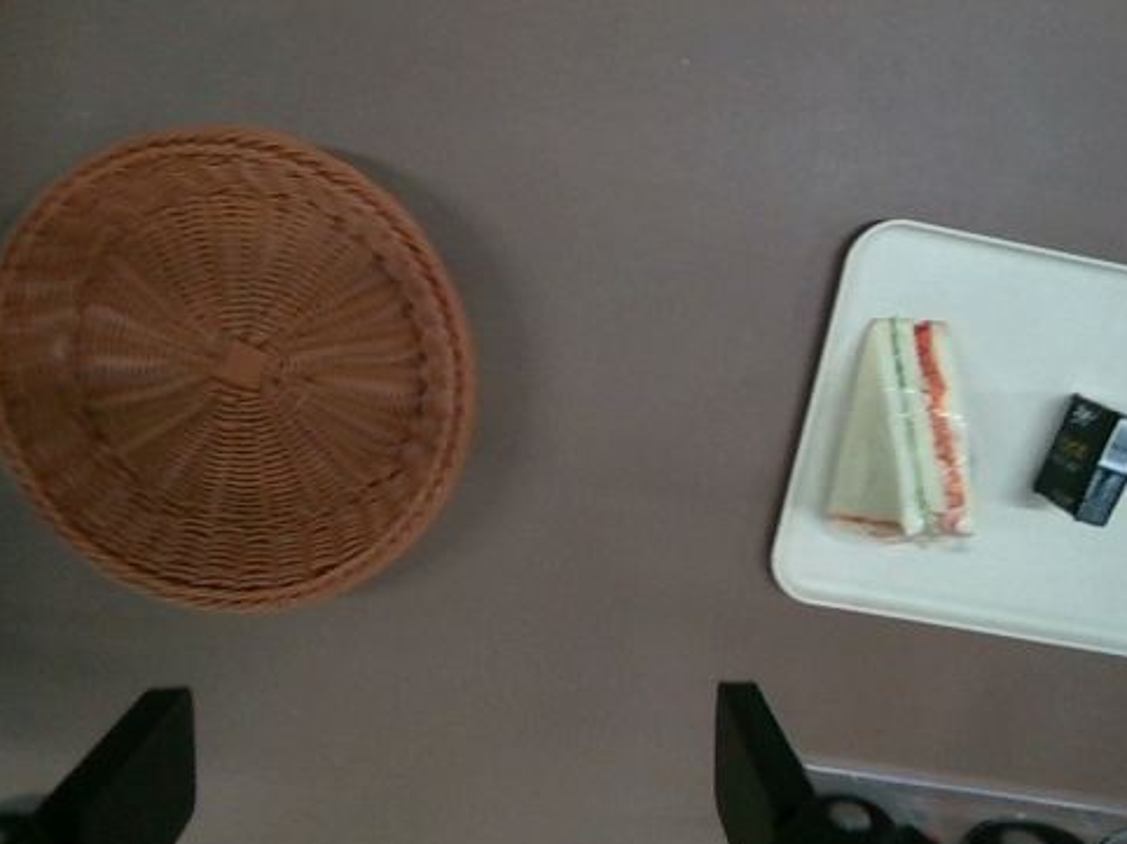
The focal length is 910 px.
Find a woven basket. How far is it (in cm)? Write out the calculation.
Location: (227, 354)
Opposite edges: (225, 129), (225, 609)
Apparent size = 609 − 129 = 480 px
Real size ≈ 29.1 cm
Distance = focal length × real size ÷ apparent size = 910 × 29.1 ÷ 480 = 55.2 cm
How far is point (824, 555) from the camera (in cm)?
62.2
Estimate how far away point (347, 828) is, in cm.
65.3
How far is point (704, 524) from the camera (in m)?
0.618
